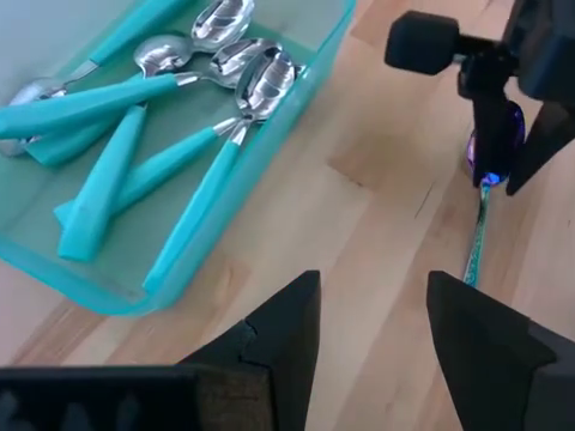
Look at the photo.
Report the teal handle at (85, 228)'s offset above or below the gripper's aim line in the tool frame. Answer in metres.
Down: 0.025 metres.
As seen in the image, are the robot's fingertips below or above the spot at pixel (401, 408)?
Above.
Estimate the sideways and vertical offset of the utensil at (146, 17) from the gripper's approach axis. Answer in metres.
Left: 0.156 metres, up: 0.100 metres.
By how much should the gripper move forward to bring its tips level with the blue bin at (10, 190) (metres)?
0.137 metres.
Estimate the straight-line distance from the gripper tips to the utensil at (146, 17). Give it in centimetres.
29.3 centimetres.
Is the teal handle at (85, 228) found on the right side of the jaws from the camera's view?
No.
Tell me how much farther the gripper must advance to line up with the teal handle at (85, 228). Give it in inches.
4.3 inches.
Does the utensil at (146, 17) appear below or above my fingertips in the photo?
Above.
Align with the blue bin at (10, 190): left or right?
Left.
